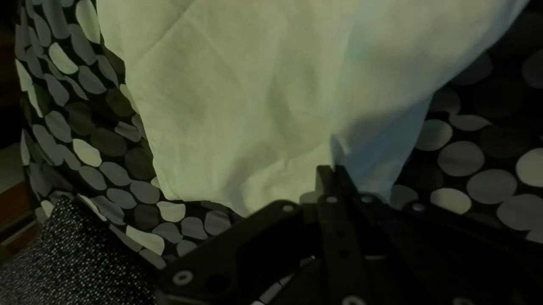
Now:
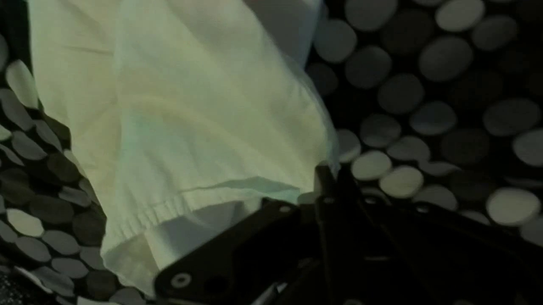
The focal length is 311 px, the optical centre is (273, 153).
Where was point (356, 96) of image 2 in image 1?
hidden
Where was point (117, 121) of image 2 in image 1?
[164, 56]
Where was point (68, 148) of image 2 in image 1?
[123, 82]
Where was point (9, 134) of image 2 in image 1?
[76, 68]
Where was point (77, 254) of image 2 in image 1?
[128, 186]
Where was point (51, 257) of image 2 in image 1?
[107, 187]
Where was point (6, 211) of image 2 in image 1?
[72, 140]
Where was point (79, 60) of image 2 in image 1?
out of view
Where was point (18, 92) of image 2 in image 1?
[85, 27]
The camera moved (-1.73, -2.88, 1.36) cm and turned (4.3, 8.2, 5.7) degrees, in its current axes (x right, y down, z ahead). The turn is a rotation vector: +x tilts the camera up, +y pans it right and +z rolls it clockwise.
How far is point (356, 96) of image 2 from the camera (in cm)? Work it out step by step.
Match in image 1: hidden, so can't triangulate
Depth by eye: about 23.0 cm
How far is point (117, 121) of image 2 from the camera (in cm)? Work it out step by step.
Match in image 1: (164, 56)
Lens distortion: small
Corrected for the turn = (164, 56) rotated by (-4.3, -8.2, -5.7) degrees = (105, 90)
Parallax in y = 90 - 121 = -31 px
Pixels from centre = 90 - 153 = -63 px
Depth = (focal length * move down - pixels from centre * move ahead) / parallax = (311 * (-2.88) - (-63) * 1.36) / (-31) = (-895.68 - (-85.68)) / (-31) = -810 / (-31) = 26.1 cm
